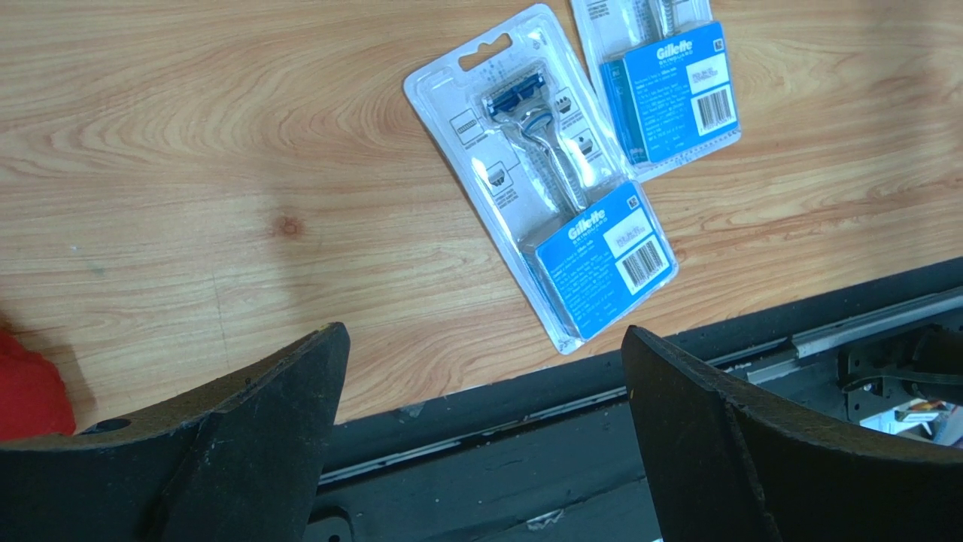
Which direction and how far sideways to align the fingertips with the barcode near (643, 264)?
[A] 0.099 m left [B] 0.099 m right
[B] 0.099 m right
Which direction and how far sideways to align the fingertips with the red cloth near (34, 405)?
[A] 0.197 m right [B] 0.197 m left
[B] 0.197 m left
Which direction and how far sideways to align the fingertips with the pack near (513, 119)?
0.014 m right
